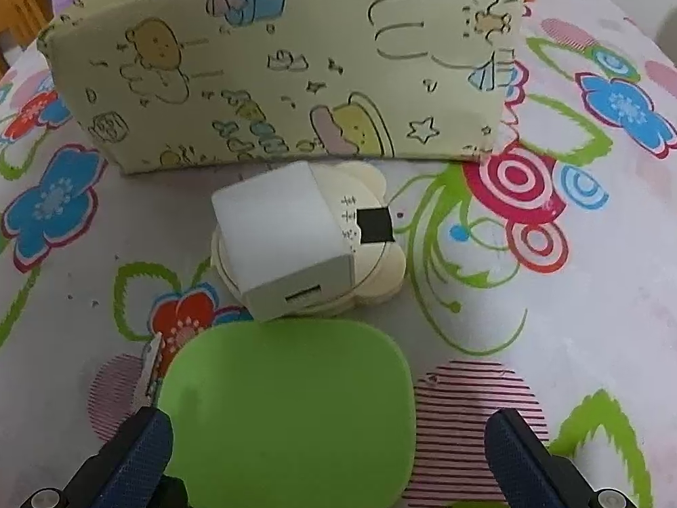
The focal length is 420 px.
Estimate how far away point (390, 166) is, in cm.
19.0
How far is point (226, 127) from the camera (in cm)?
17.2
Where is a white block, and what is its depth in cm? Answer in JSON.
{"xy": [291, 260], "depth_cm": 13.3}
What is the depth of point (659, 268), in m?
0.153
